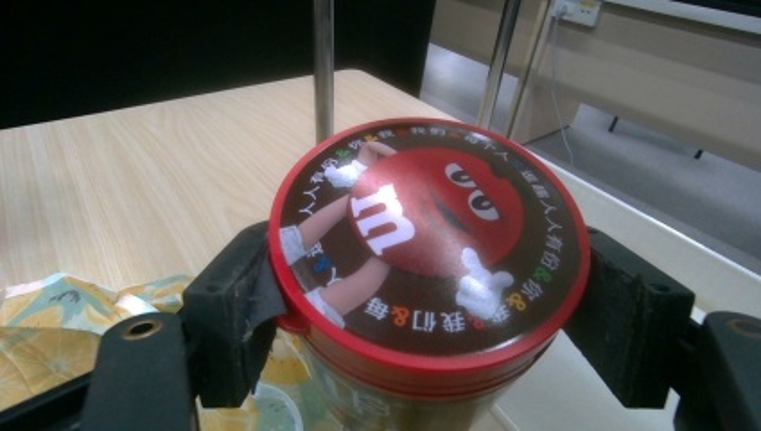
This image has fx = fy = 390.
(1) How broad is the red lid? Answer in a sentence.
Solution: A grasp on the red lid requires a jaw opening of about 63 millimetres.
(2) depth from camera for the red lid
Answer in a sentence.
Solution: The z-distance from the camera to the red lid is 79 millimetres.
